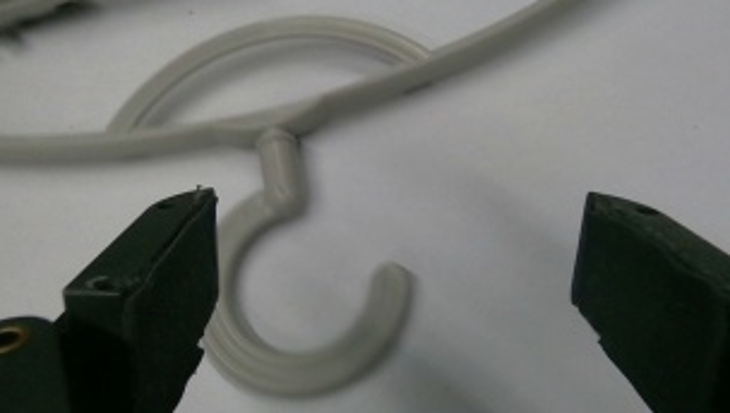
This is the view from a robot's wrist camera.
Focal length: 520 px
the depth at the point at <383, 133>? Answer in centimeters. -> 17.9
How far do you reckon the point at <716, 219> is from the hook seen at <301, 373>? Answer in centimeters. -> 12.6
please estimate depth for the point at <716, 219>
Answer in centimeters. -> 15.3
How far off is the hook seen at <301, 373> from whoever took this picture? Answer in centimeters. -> 14.3
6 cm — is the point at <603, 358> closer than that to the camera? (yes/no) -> No.
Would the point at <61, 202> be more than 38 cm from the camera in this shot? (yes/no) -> No.
